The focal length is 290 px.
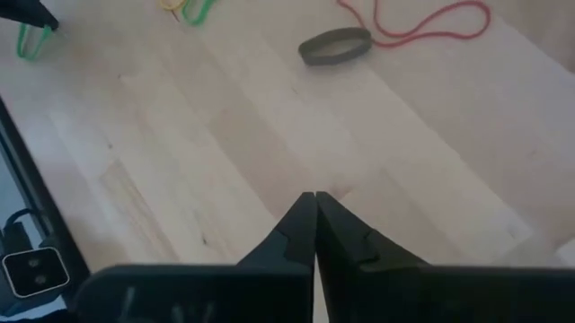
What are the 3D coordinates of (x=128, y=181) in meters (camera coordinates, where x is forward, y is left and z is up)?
(0.290, 0.156, -0.021)

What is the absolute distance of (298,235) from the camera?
70 mm

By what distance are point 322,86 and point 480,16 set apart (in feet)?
0.426

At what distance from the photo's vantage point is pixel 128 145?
0.970 feet

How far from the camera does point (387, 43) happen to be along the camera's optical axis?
239 millimetres

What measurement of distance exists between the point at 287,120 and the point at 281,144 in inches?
0.82

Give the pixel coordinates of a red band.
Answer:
(422, 26)

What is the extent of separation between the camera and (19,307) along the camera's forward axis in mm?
245

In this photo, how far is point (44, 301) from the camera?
26.5 cm

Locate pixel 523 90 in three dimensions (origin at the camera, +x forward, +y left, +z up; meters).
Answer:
(0.208, -0.171, 0.050)

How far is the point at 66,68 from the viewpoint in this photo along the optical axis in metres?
0.334

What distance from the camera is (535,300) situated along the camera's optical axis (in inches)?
1.39

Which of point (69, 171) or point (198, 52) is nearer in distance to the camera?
point (198, 52)

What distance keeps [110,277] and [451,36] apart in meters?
0.268

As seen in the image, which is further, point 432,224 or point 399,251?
point 432,224

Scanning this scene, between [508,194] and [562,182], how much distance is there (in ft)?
0.107

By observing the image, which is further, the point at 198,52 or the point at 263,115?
the point at 198,52

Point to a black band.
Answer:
(334, 45)

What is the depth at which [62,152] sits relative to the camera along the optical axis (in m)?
0.319
